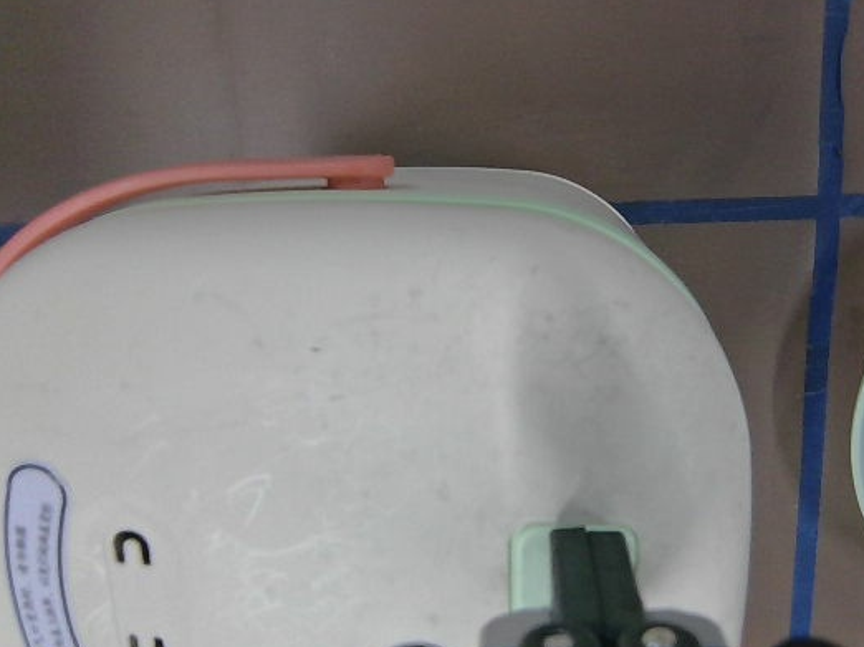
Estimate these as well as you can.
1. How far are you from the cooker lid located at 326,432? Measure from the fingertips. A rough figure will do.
62 millimeters away.
